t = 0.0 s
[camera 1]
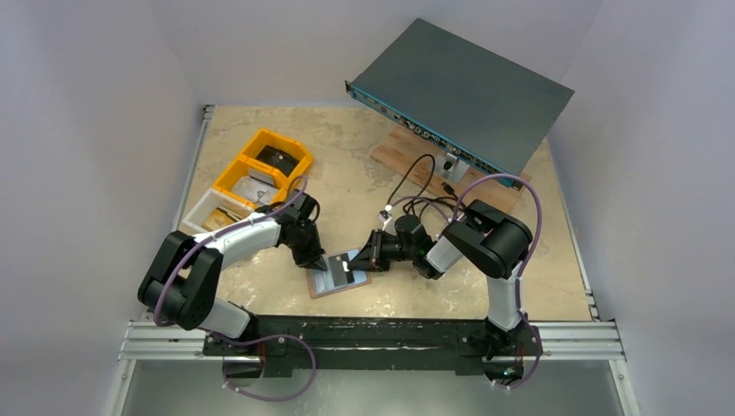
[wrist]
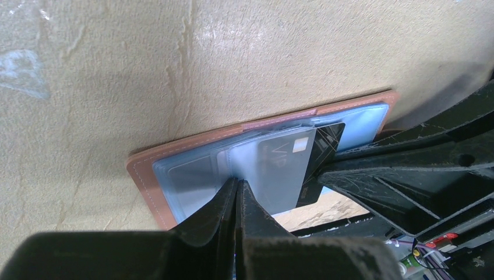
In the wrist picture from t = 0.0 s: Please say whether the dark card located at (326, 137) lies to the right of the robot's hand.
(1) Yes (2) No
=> 1
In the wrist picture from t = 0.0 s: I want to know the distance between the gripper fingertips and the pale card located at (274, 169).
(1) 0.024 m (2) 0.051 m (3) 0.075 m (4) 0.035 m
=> 1
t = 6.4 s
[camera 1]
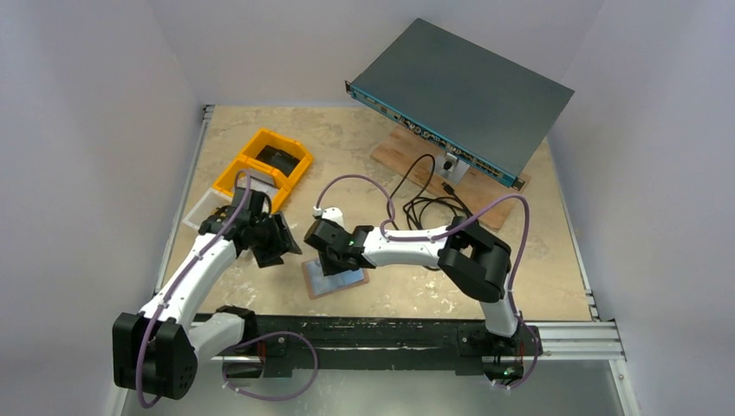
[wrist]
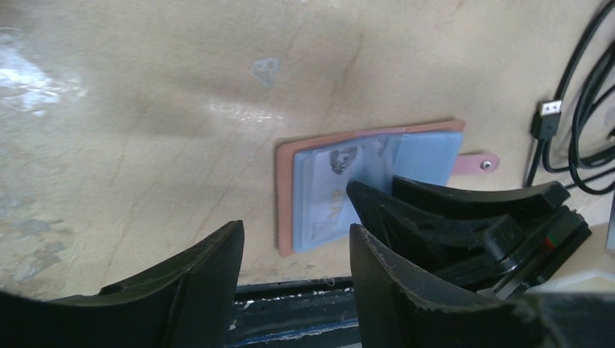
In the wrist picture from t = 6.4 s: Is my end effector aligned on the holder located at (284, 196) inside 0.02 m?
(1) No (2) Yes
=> 1
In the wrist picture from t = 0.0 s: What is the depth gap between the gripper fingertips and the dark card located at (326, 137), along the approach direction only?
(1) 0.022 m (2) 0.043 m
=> 1
